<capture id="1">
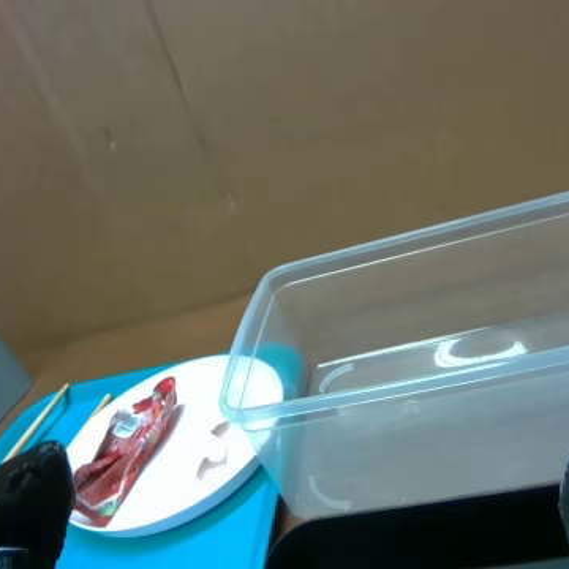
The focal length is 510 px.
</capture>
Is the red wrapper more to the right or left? left
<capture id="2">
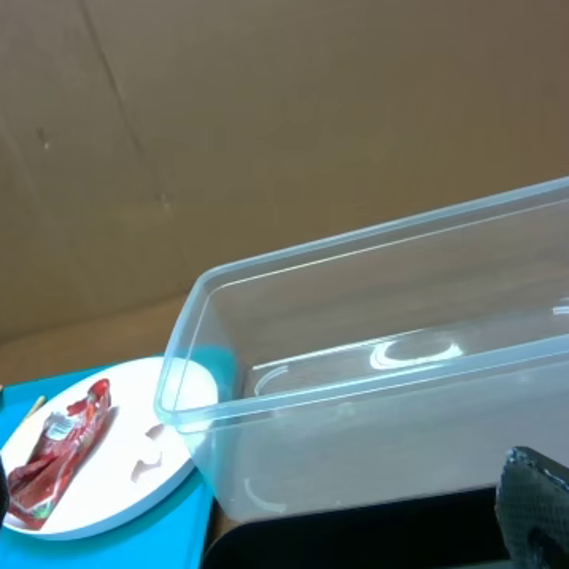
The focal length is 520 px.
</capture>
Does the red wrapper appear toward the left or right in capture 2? left
